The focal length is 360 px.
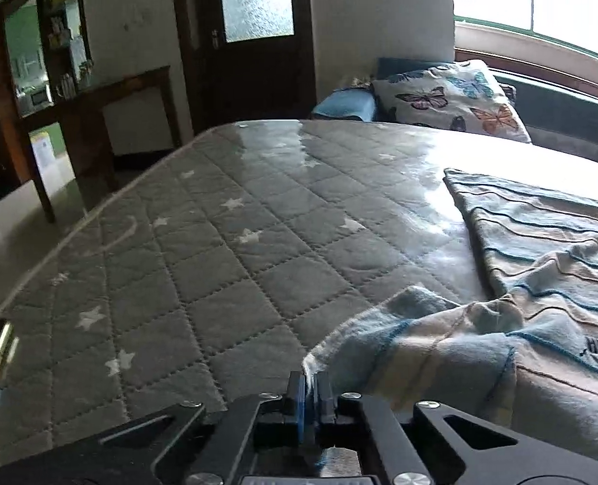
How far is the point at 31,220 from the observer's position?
216.4 cm

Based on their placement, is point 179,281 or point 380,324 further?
point 179,281

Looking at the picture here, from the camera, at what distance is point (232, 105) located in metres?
2.266

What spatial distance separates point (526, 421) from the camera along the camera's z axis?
0.415 feet

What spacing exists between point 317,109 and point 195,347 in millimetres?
1199

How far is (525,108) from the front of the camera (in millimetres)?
1494

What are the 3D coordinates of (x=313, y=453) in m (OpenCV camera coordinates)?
(0.006, 0.091, 0.135)

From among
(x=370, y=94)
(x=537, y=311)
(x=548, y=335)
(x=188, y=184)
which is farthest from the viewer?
(x=370, y=94)

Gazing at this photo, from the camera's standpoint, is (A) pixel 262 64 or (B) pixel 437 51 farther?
(A) pixel 262 64

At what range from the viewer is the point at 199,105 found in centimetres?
225.1

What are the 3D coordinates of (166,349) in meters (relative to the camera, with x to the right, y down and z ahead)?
(-0.082, 0.063, 0.202)

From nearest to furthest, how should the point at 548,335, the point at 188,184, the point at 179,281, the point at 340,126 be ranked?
the point at 548,335 → the point at 179,281 → the point at 188,184 → the point at 340,126

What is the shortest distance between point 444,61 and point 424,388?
6.516ft

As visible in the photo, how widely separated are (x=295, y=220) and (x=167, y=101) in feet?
7.543

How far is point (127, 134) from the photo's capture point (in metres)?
2.419

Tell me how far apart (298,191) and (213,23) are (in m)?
2.340

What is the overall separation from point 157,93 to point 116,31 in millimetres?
633

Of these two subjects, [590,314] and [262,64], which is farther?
[262,64]

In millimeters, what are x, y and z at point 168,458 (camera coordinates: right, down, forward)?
(-29, 45, 62)

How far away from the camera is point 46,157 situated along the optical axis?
322.2 cm

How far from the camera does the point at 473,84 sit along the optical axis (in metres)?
1.385

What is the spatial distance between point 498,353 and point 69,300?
1.010 ft

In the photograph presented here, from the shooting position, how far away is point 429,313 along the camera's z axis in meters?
0.192
